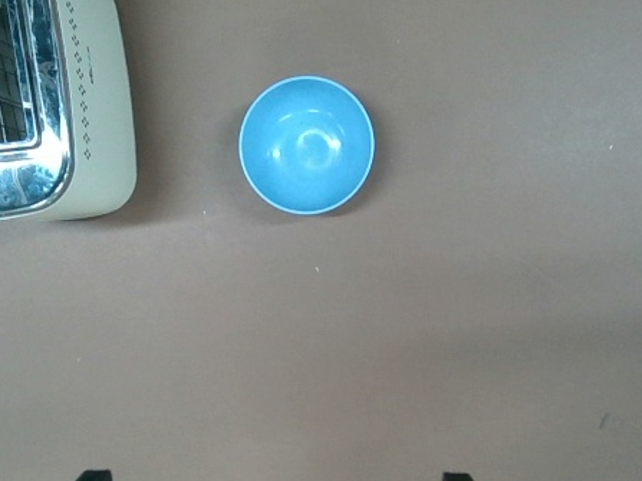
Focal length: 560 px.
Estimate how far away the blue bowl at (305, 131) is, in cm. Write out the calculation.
Actual span ≈ 13.5 cm
Opposite edges: (306, 76), (306, 213)
Span in pixels = 213 − 76 = 137 px
Distance from the camera = focal length × actual span ÷ span in pixels = 560 × 13.5 ÷ 137 = 55.2 cm
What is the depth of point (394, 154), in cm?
60.0
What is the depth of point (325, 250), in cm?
61.6
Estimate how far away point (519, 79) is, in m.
0.58
